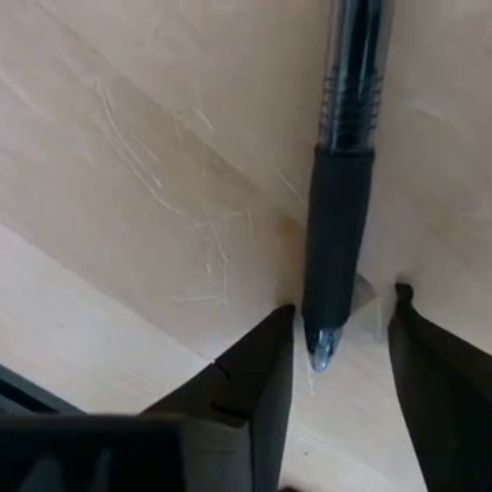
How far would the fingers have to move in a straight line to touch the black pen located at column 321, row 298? 14 millimeters
